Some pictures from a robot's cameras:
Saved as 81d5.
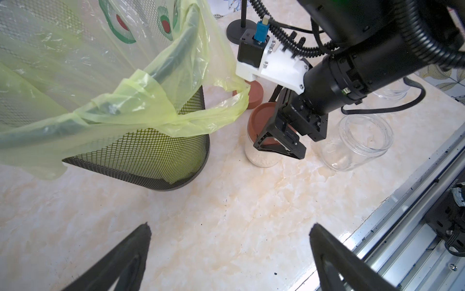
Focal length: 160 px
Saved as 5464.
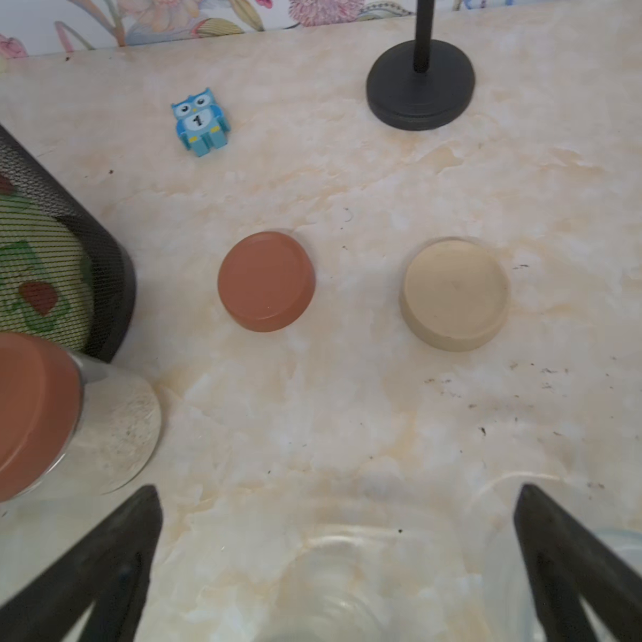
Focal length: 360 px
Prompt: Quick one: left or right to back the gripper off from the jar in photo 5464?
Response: right

